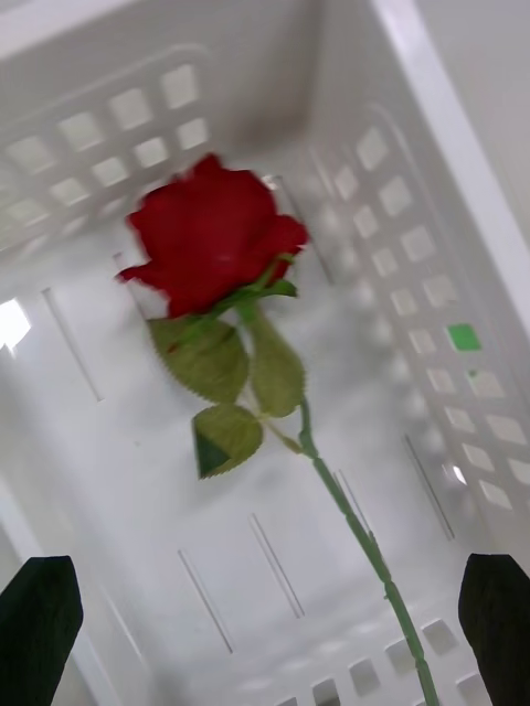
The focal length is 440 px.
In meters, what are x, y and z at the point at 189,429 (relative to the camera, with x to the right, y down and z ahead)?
(-0.042, 0.045, 0.261)

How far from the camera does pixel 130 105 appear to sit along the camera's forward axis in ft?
0.623

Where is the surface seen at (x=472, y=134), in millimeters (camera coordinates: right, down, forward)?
(81, -85, 165)

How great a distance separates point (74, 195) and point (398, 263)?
7.07 inches

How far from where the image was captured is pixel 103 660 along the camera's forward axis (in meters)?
0.237

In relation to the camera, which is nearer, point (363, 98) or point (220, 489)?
point (363, 98)

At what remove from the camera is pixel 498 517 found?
0.820ft

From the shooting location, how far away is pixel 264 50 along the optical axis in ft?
0.633

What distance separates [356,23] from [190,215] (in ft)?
0.338

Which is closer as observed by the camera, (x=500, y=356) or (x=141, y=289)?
(x=500, y=356)

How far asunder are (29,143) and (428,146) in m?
0.167

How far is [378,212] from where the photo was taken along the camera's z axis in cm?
22.4

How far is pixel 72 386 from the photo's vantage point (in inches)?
10.29

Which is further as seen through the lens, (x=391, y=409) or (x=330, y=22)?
(x=391, y=409)

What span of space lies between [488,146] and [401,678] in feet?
1.061

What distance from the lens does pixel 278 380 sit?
22.3 centimetres

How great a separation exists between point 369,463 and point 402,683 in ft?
0.398

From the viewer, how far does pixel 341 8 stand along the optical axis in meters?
0.175

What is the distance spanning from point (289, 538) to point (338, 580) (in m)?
0.041

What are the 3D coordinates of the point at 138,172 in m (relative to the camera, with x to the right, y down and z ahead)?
(-0.068, -0.103, 0.243)

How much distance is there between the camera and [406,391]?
0.867ft
